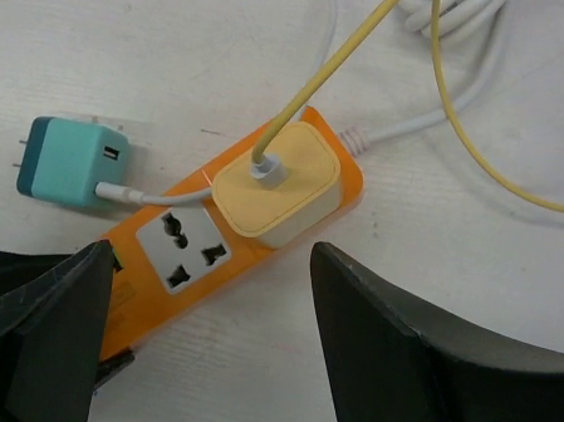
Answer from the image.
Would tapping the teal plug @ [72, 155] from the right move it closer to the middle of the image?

no

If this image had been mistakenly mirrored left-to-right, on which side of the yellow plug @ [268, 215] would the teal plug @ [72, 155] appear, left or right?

right

